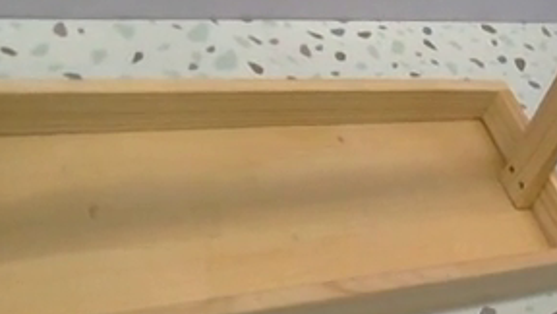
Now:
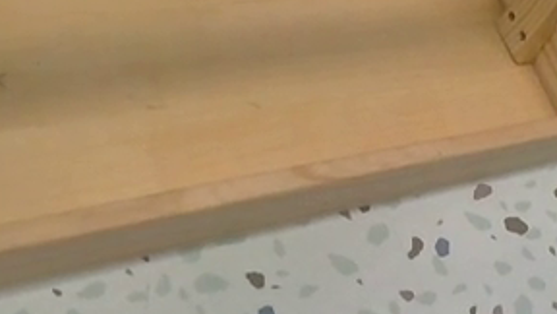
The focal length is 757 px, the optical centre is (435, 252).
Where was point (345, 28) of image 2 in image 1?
[370, 178]
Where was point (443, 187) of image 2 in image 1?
[452, 307]
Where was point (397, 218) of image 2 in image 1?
out of view
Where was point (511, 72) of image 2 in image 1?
[512, 215]
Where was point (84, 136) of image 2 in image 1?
[154, 257]
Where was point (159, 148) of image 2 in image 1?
[214, 268]
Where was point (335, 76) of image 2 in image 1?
[361, 215]
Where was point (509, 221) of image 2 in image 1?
out of view
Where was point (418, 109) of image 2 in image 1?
[431, 243]
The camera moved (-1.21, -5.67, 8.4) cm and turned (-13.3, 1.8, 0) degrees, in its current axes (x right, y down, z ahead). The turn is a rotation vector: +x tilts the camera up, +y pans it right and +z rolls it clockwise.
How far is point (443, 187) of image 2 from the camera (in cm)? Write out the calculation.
Same point in image 1: (452, 307)
Lens distortion: small
With the camera's turn undone = (452, 307) rotated by (13.3, -1.8, 0) degrees = (428, 130)
Shift in y = 130 - 187 = -57 px
Pixels from centre = 130 - 252 = -122 px
Depth = (focal length * move down - pixels from centre * move ahead) / shift = (757 * (-5.67) - (-122) * 8.4) / (-57) = (-4292.19 - (-1024.8)) / (-57) = -3267.39 / (-57) = 57.3 cm
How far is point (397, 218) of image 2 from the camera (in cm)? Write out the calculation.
Same point in image 1: out of view, so can't triangulate
Depth ≈ 56.1 cm
